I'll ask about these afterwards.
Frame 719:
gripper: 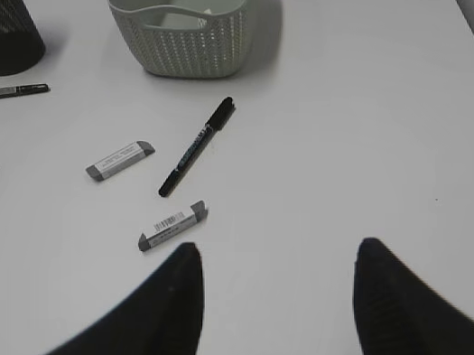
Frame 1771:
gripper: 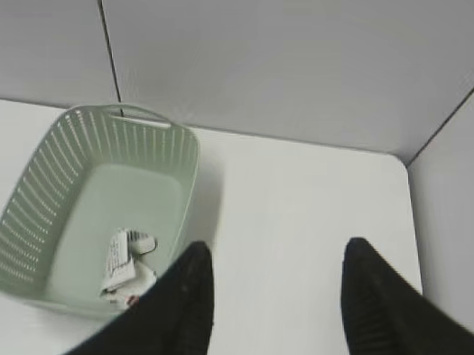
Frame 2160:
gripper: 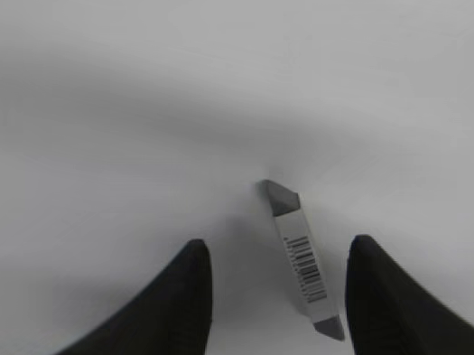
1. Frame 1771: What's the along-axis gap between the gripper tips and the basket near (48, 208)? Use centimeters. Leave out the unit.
30.7
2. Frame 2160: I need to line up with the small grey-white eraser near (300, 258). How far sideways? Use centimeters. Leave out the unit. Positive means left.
-0.7
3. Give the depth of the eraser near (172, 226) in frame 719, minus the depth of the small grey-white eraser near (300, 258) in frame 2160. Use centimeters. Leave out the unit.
22.6
